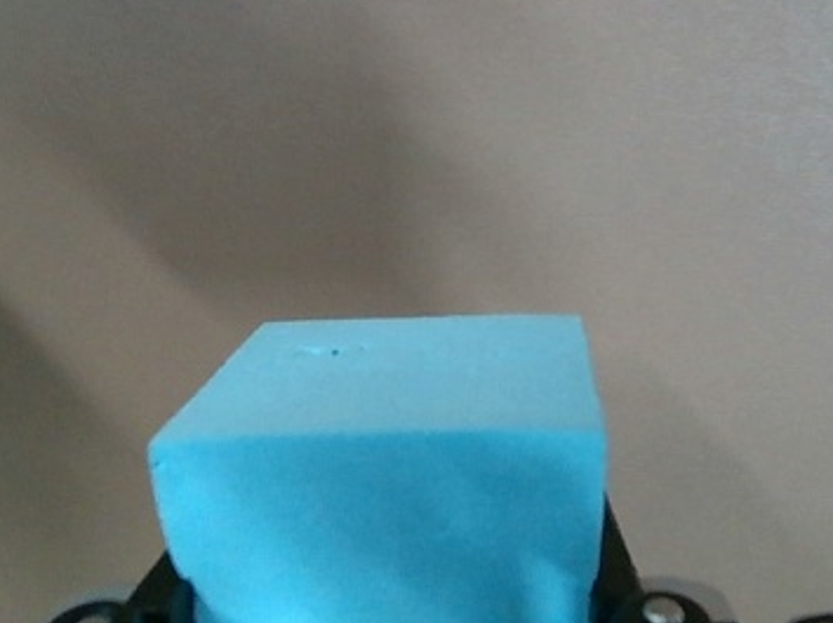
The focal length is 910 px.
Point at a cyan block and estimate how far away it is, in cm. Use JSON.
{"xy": [380, 490], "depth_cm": 11.7}
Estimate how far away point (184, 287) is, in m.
0.279
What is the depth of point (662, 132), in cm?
24.8
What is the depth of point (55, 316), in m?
0.288
